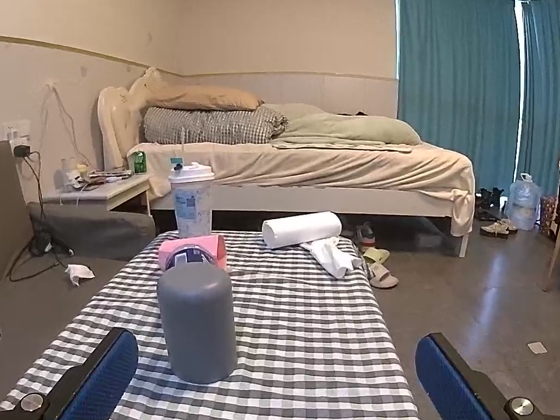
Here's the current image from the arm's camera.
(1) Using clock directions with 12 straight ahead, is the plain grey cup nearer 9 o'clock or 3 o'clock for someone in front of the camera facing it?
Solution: 3 o'clock
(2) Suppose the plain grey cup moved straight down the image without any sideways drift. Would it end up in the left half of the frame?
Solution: yes
